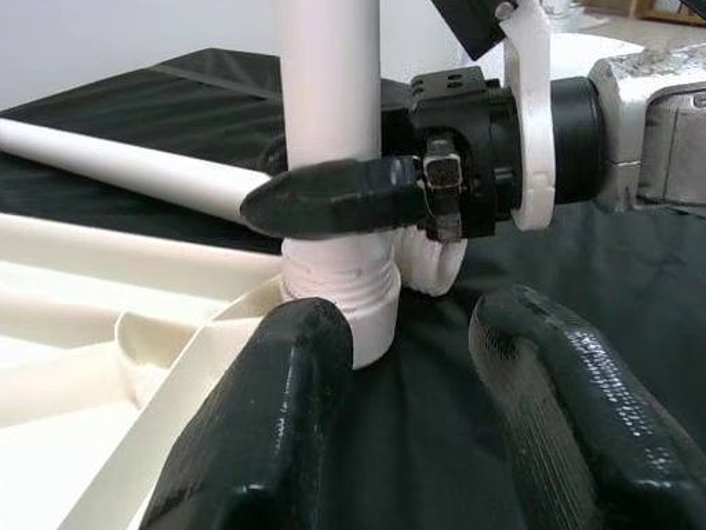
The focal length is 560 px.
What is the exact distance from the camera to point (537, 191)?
0.198m

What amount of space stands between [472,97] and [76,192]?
0.921ft

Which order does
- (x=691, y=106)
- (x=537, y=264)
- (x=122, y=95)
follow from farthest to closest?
(x=122, y=95)
(x=537, y=264)
(x=691, y=106)

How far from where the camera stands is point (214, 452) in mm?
60

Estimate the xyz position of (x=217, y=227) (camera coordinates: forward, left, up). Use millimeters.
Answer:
(333, 79, 22)

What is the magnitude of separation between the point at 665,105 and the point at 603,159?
1.02 inches

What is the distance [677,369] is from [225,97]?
0.438 meters

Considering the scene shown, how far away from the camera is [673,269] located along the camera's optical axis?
0.317 m

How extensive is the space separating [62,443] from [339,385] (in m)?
0.158

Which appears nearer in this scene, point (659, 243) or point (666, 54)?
point (666, 54)

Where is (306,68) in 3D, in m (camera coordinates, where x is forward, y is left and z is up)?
(0.186, 0.015, 0.064)

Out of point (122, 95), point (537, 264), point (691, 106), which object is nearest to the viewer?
point (691, 106)

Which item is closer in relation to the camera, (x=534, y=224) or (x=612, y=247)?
(x=534, y=224)

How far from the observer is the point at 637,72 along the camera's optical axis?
0.193m

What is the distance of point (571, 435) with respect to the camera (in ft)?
0.205

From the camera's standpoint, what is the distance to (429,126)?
0.205 meters

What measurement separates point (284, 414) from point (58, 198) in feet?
1.173

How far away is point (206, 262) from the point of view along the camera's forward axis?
265 millimetres

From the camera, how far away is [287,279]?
23.4cm

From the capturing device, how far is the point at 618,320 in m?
0.278

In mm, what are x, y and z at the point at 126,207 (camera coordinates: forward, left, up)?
(355, 142, 35)

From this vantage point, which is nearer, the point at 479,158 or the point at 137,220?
the point at 479,158

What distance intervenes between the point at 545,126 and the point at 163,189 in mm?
243
